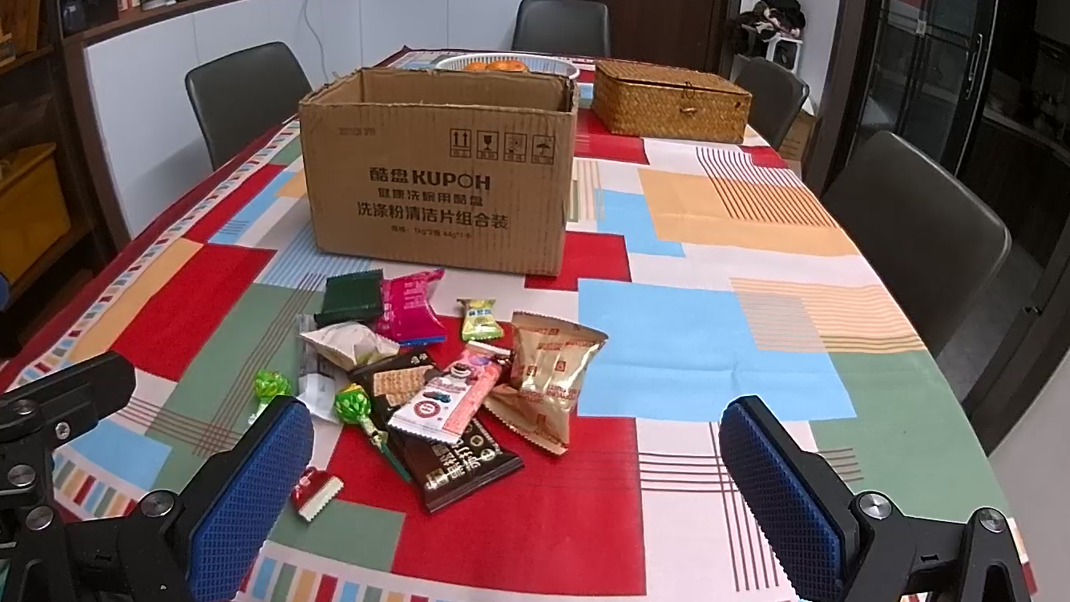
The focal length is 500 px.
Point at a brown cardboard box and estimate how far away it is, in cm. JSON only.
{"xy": [427, 167], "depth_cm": 39.3}
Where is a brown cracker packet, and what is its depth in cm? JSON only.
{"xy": [551, 349], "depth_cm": 30.5}
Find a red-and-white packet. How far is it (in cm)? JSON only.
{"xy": [445, 406], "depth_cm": 26.8}
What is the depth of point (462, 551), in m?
0.230
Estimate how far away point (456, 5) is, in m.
2.055
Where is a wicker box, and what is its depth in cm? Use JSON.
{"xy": [640, 98], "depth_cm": 74.7}
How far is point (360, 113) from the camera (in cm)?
37.3
